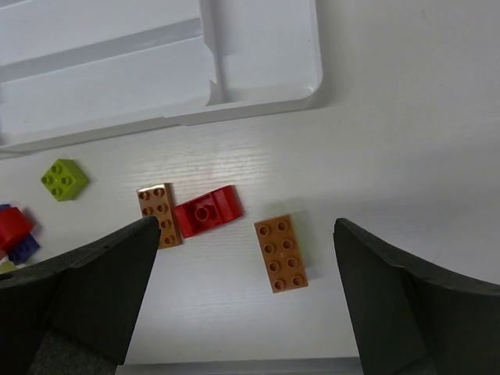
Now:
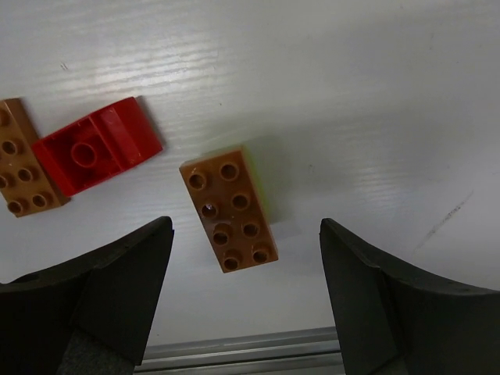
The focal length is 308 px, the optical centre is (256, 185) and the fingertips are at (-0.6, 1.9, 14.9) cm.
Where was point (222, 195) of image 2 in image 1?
[277, 240]
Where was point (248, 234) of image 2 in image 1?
[290, 265]
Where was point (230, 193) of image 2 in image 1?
[281, 239]
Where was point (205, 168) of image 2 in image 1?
[269, 223]
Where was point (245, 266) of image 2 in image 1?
[287, 289]
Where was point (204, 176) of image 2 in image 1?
[268, 228]
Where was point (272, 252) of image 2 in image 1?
[304, 279]
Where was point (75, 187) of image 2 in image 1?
[193, 232]
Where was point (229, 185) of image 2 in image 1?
[281, 234]
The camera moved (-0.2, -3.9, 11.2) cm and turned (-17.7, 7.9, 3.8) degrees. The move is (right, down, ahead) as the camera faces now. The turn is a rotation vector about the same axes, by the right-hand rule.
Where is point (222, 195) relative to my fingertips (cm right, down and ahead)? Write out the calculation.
Same point in image 1: (277, 240)
Lens distortion: small
Without the rotation = (277, 240) rotated by (17.7, -7.9, -3.8) degrees = (235, 144)
Shift in y = 144 − 195 = -51 px
Pixels from centre = 144 − 185 = -41 px
Depth = (focal length × move down − pixels from centre × move ahead) / shift = (308 × (-3.9) − (-41) × 11.2) / (-51) = (-1201.2 − (-459.2)) / (-51) = -742 / (-51) = 14.5 cm
Right of the camera = (x − centre x) × depth / focal length = (222 − 256) × 14.5 / 308 = -1.6 cm
Down from the camera = (y − centre y) × depth / focal length = (195 − 185) × 14.5 / 308 = 0.5 cm
Offset = (right, down, depth) − fingertips = (-1.6, 0.5, 14.5) − (-0.6, 1.9, 14.9) = (-1.0, -1.4, -0.4) cm
Between the fingers? maybe
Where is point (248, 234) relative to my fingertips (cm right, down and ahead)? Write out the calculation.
Same point in image 1: (290, 265)
Lens distortion: small
Without the rotation = (290, 265) rotated by (17.7, -7.9, -3.8) degrees = (249, 167)
Shift in y = 167 − 234 = -67 px
Pixels from centre = 167 − 185 = -18 px
Depth = (focal length × move down − pixels from centre × move ahead) / shift = (308 × (-3.9) − (-18) × 11.2) / (-67) = (-1201.2 − (-201.6)) / (-67) = -999.6 / (-67) = 14.9 cm
Right of the camera = (x − centre x) × depth / focal length = (248 − 256) × 14.9 / 308 = -0.4 cm
Down from the camera = (y − centre y) × depth / focal length = (234 − 185) × 14.9 / 308 = 2.4 cm
Offset = (right, down, depth) − fingertips = (-0.4, 2.4, 14.9) − (-0.6, 1.9, 14.9) = (0.2, 0.5, 0.0) cm
Between the fingers? yes
